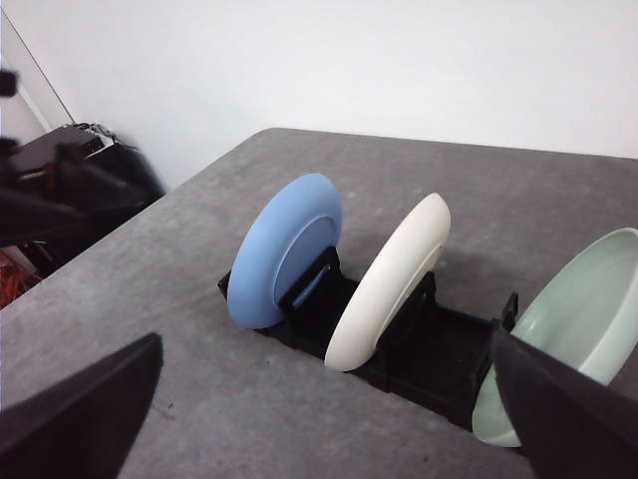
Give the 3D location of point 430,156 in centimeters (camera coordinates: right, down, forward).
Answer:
(18.6, -14.9, 81.8)

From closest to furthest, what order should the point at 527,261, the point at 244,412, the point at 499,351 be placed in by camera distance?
1. the point at 499,351
2. the point at 244,412
3. the point at 527,261

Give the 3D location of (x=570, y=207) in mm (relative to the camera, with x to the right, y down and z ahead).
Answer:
(327, -42, 609)

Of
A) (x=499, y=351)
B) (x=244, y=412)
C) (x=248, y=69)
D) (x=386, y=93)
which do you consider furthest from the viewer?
(x=248, y=69)

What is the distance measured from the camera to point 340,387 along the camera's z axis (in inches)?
19.19

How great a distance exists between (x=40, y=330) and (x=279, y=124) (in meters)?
0.674

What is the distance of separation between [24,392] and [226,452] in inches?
13.88

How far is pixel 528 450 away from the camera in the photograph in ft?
0.334

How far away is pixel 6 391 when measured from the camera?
0.635 m

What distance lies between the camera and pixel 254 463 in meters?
0.445

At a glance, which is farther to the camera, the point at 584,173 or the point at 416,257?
the point at 584,173

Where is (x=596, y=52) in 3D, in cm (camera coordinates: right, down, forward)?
(35.7, -24.7, 60.0)

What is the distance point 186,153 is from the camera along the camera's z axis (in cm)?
152.3

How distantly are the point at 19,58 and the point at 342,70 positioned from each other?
5.486 ft

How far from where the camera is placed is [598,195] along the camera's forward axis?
0.612 meters

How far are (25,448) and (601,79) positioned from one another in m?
0.732

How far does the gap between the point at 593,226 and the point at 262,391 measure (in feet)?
1.491

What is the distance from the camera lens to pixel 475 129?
0.787m

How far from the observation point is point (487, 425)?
36.9cm

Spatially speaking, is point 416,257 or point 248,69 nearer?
point 416,257

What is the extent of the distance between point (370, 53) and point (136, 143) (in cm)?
121.1

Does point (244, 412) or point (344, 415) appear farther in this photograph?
point (244, 412)

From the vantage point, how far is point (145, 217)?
0.944 m
